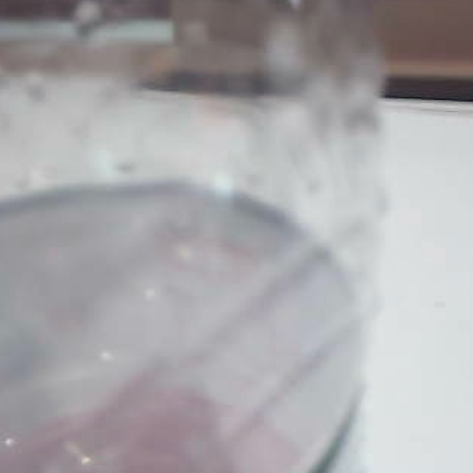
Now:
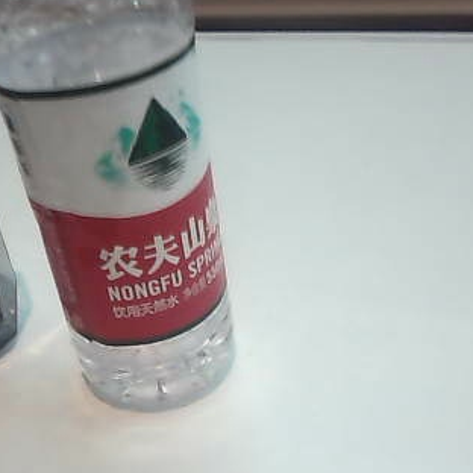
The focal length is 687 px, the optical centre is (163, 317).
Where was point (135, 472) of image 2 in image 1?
out of view
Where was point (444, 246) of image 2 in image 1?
out of view
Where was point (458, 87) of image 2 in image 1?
out of view
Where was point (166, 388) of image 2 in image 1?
out of view
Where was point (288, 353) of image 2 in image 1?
out of view
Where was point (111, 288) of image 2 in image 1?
out of view
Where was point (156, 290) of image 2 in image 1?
out of view
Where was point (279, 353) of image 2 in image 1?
out of view
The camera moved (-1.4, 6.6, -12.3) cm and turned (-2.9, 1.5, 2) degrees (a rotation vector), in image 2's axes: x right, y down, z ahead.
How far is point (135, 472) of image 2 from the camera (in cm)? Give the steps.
In image 1: out of view, so can't triangulate
Depth ≈ 24.2 cm
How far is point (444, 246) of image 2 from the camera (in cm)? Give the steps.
In image 1: out of view, so can't triangulate
Depth ≈ 31.9 cm
